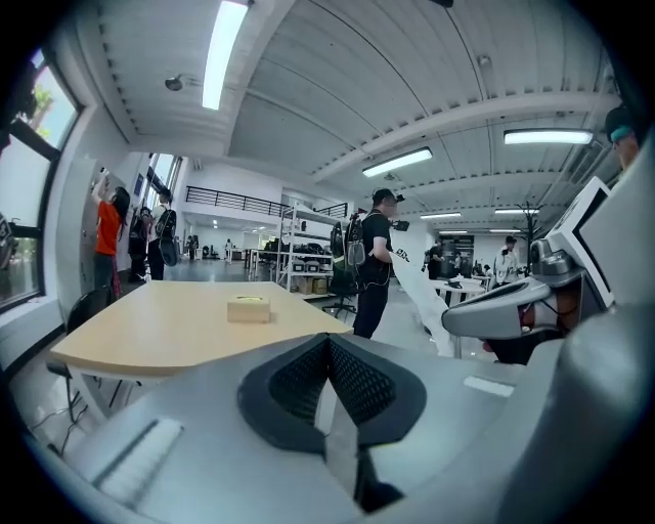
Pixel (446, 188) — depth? 2.70 metres
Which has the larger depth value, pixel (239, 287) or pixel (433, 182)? pixel (433, 182)
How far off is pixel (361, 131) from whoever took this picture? 1.78 metres
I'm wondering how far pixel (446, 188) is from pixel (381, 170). 1.83 metres
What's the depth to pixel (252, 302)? 0.54 metres
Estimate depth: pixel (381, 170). 2.18 metres
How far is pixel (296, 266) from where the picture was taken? 2.88 metres
